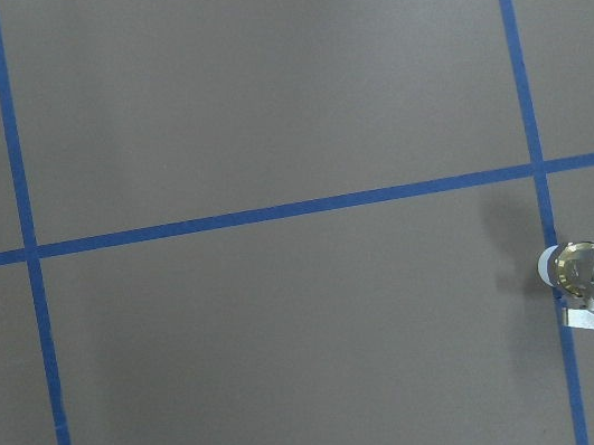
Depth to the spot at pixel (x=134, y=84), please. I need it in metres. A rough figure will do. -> 0.40 metres
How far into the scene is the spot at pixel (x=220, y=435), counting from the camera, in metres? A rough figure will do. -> 0.40 metres
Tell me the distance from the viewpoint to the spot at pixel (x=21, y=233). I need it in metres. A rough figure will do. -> 0.39 metres
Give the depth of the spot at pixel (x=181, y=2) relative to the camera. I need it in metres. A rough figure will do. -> 0.40 metres
